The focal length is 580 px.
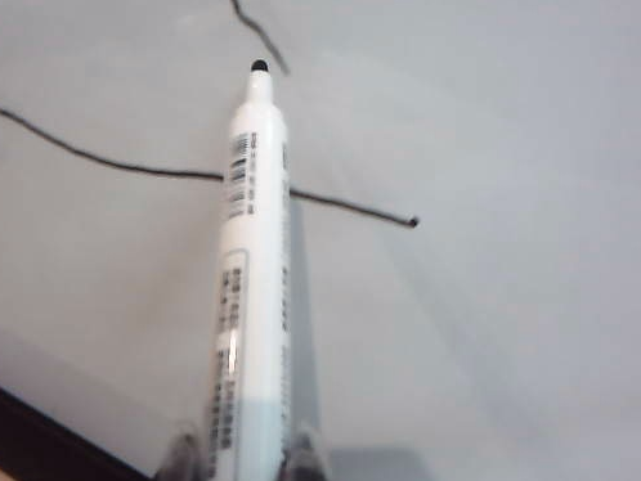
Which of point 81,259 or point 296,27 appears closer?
point 296,27

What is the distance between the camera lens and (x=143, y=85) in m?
0.20

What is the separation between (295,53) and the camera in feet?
0.55

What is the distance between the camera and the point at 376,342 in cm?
20.4

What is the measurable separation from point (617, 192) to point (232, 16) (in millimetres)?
115

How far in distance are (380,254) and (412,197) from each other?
0.02 meters

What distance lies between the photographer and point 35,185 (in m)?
0.24

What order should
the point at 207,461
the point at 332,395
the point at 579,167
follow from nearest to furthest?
the point at 207,461, the point at 579,167, the point at 332,395

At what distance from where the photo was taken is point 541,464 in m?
0.20

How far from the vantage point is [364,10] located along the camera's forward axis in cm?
15.3

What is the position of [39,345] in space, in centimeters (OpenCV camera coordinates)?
(-14.7, 5.5, 30.3)

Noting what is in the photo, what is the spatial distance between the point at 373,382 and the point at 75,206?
14.0 centimetres

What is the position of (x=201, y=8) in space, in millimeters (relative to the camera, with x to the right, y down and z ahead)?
(-36, -70, 173)

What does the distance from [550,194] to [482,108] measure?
1.12 inches

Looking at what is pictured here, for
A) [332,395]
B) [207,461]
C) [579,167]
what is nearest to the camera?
[207,461]

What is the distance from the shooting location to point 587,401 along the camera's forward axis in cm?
17.7

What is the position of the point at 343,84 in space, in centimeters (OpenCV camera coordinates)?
(0.6, -4.4, 16.5)

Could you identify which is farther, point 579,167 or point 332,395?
point 332,395

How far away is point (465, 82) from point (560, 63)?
0.073 ft

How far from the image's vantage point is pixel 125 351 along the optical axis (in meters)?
0.28

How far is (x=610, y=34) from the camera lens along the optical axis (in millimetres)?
133

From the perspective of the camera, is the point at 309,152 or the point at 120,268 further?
the point at 120,268

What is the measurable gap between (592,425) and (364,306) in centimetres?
7.6
